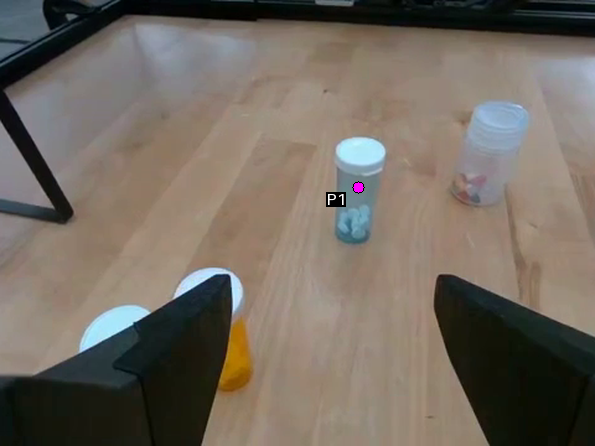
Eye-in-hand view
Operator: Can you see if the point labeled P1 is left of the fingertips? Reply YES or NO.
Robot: NO.
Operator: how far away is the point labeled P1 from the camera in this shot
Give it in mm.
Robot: 215 mm.
